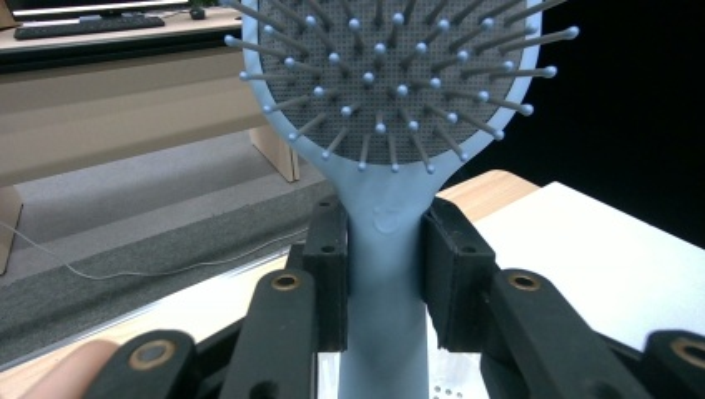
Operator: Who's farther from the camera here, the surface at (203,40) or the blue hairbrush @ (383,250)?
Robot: the surface at (203,40)
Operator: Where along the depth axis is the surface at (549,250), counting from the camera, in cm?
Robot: roughly 42.1 centimeters
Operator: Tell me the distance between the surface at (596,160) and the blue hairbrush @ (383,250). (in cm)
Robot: roughly 97.1 centimeters
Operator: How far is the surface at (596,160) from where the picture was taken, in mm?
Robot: roughly 863 millimeters
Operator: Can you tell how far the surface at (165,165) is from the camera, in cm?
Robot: roughly 205.3 centimeters
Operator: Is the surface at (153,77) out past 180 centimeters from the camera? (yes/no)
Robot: no
